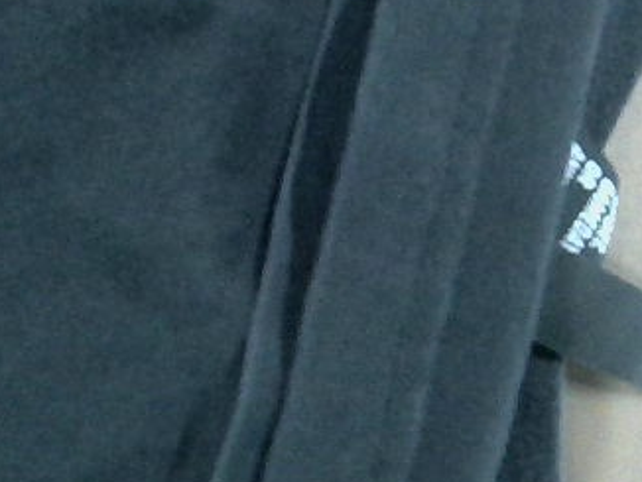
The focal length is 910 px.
Between the surface at [101, 136] and the surface at [619, 56], how far is it? I need it in millimetres. Just the number.
Answer: 87
How far is the surface at [465, 207] located from the small black label at [621, 333]? I need it in millimetres. Just the number.
Answer: 40
From where the camera is, is the surface at [186, 87] the more distant one compared to the surface at [615, 140]? Yes or no?
Answer: no
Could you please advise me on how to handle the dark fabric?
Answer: Grip it gently by a folded edge and lift slowly so that it doesn't bunch up.
Checking: how far is the small black label at [621, 333] from my camera right now? I need it in millimetres. Just the number.
Answer: 157
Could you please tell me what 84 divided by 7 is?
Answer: 84 divided by 7 is 12.
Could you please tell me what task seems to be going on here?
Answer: Possibly handling or folding fabric
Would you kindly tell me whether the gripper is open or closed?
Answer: I'm afraid I can't tell from this photo, as no gripper fingers can be clearly made out.
